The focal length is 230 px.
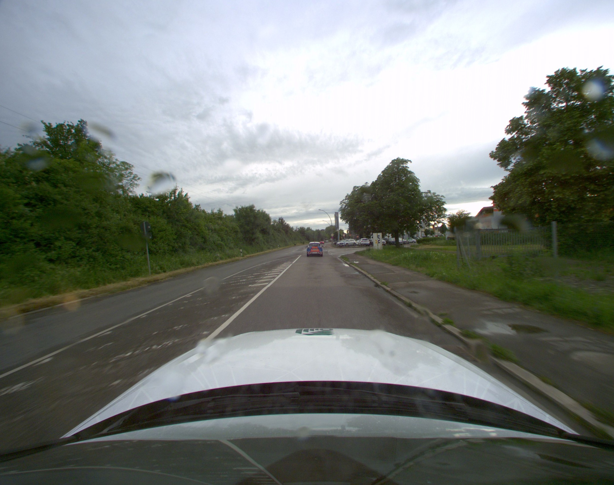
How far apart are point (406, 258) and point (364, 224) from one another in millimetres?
12291

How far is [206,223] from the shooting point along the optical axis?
3190 centimetres

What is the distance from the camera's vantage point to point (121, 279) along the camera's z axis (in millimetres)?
11659

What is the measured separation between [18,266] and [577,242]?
28604 millimetres

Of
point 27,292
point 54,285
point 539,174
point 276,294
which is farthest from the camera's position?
point 539,174

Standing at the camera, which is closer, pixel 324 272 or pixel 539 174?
pixel 324 272

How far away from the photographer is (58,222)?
39.6ft

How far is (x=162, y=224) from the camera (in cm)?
1869

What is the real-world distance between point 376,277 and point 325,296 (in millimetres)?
3431

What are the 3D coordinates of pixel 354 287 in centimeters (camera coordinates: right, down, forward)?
(144, 149, 755)

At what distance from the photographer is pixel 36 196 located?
39.7 feet

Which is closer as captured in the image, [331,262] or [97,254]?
[97,254]

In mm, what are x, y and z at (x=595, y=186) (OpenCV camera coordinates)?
(15734, -2967, 12710)

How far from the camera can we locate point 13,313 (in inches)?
233

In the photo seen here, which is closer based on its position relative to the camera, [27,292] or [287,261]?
[27,292]

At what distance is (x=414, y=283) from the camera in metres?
7.51

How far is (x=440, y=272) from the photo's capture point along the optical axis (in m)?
8.09

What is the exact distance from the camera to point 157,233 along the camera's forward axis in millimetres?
18330

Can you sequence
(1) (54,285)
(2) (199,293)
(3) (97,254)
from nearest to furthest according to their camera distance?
(2) (199,293) → (1) (54,285) → (3) (97,254)

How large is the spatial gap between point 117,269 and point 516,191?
2612 cm

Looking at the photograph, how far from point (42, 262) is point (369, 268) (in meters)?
14.4

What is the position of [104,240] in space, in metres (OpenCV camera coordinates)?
(-12.24, -0.03, 13.57)

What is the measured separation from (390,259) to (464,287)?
8.60m
